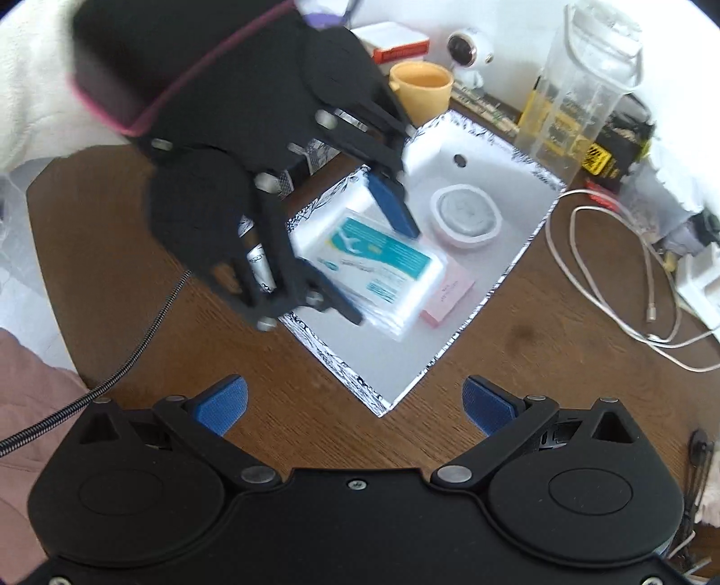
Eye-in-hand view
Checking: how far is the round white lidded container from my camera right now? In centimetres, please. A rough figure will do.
It's 34 cm away.
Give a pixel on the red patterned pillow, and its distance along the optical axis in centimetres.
No red patterned pillow in view, so I can't say.
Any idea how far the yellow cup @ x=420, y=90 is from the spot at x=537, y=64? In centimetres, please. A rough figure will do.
Estimated: 23 cm.
